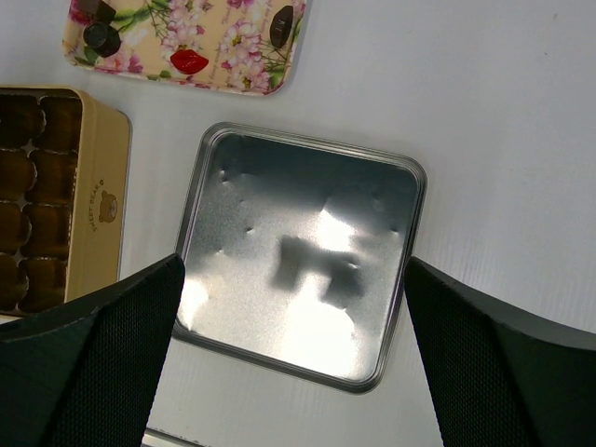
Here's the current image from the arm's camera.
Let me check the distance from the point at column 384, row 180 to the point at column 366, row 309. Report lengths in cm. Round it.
Around 10 centimeters.

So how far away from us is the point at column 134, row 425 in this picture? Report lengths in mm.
The point at column 134, row 425 sits about 107 millimeters away.

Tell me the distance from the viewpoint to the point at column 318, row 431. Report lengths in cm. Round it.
29 centimeters or so.

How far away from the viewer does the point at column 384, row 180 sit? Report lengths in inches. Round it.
It's 11 inches away.

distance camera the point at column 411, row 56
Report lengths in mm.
Its depth is about 289 millimeters.

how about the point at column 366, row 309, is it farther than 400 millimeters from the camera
No

